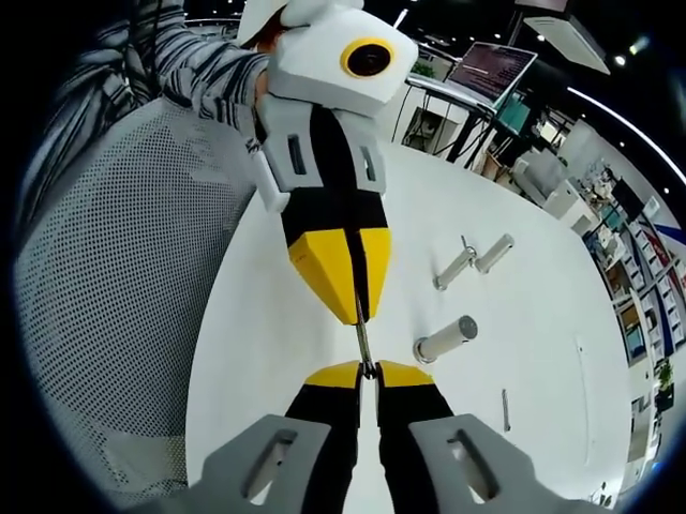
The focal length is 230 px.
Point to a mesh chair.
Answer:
(118, 268)

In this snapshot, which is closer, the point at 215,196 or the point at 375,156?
the point at 375,156

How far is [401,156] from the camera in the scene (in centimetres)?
41.9

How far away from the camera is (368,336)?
0.190 m

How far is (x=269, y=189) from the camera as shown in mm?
92

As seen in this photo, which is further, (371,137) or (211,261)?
(211,261)

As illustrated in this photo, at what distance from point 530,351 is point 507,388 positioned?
7.5 centimetres

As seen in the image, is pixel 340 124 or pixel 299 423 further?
pixel 340 124

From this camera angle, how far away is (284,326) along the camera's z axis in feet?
0.577

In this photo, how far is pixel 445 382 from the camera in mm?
178

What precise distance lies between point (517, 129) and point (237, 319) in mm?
1887

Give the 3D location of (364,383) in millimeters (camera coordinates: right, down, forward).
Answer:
(6, 98, 164)

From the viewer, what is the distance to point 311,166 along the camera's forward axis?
0.332ft

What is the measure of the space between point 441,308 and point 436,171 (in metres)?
0.321

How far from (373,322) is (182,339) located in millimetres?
180

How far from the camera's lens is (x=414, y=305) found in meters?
0.221

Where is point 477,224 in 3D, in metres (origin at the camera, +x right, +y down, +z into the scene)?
(0.209, -0.066, 0.351)

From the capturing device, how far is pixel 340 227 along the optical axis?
0.102 m
